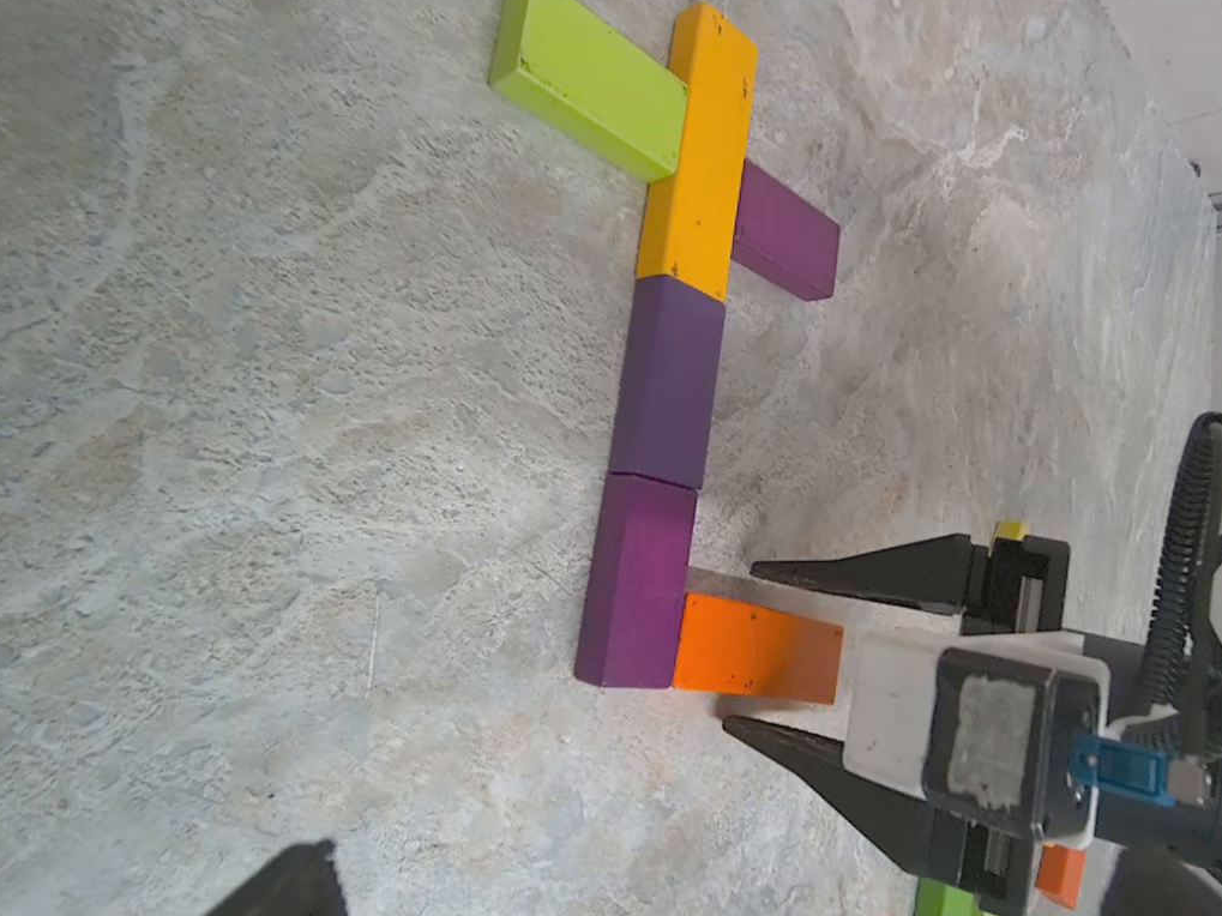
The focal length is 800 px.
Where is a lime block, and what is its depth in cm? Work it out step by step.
Position in the image: (585, 74)
Opposite edges: (501, 17), (679, 155)
Span in the image = √((679 - 501)² + (155 - 17)²) = 225 px
Physical span ≈ 6.3 cm
Depth = focal length · physical span / span in the image = 800 · 6.3 / 225 = 22.4 cm
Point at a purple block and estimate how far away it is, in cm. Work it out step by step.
Position in the image: (788, 235)
Opposite edges: (761, 277), (804, 200)
Span in the image = √((804 - 761)² + (277 - 200)²) = 88 px
Physical span ≈ 3.3 cm
Depth = focal length · physical span / span in the image = 800 · 3.3 / 88 = 30.0 cm
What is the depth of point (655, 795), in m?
0.260
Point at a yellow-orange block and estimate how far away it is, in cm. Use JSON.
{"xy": [700, 139], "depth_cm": 26.4}
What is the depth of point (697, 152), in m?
0.262
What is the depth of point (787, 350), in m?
0.314
